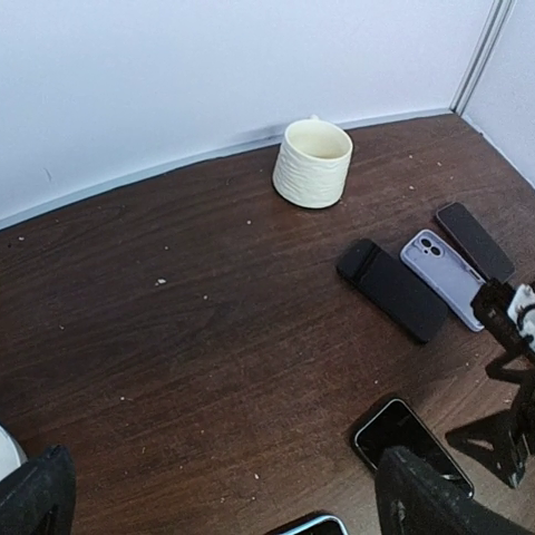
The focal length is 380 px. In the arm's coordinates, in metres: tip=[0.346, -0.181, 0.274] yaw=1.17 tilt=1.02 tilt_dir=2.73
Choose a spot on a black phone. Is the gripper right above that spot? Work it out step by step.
Black phone: pixel (389, 426)
Spot straight below the gripper: (221, 495)
Gap right in the image ≈ 0.169 m
Gap up in the image ≈ 0.059 m
Image right, in the arm's axes = (cos(yaw), sin(yaw)) = (cos(1.17), sin(1.17)) = (0.390, 0.921)
Image up, in the arm's axes = (-sin(yaw), cos(yaw)) = (-0.921, 0.390)
Move = gap right × image right + gap up × image up = 0.169 × (0.390, 0.921) + 0.059 × (-0.921, 0.390) = (0.012, 0.179) m
New position = tip + move = (0.346, -0.181) + (0.012, 0.179) = (0.358, -0.002) m
Length of the move = √(0.012² + 0.179²) = 0.179 m
Lined up (within 0.02 m)? 0.179 ≥ 0.02, so no
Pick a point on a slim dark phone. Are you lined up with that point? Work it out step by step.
Slim dark phone: pixel (367, 266)
Spot straight below the gripper: (221, 495)
Gap right in the image ≈ 0.178 m
Gap up in the image ≈ 0.255 m
Image right, in the arm's axes = (cos(yaw), sin(yaw)) = (cos(1.17), sin(1.17)) = (0.390, 0.921)
Image up, in the arm's axes = (-sin(yaw), cos(yaw)) = (-0.921, 0.390)
Move = gap right × image right + gap up × image up = 0.178 × (0.390, 0.921) + 0.255 × (-0.921, 0.390) = (-0.165, 0.263) m
New position = tip + move = (0.346, -0.181) + (-0.165, 0.263) = (0.181, 0.082) m
Length of the move = √((-0.165)² + 0.263²) = 0.310 m
Lined up (within 0.02 m)? 0.310 ≥ 0.02, so no
